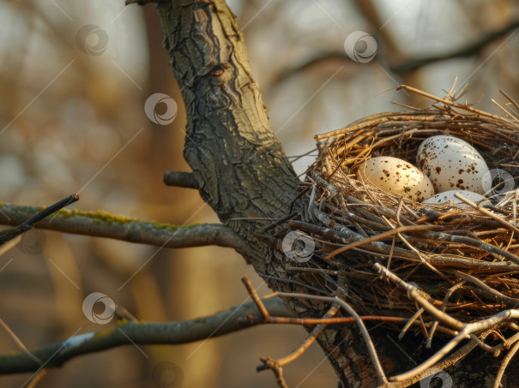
The white speckled egg @ (x=395, y=177) appears at a camera distance of 312 millimetres.
Lengthwise, the white speckled egg @ (x=395, y=177) comes in at around 32 millimetres.
In camera coordinates, the bird nest has a depth of 237 millimetres.
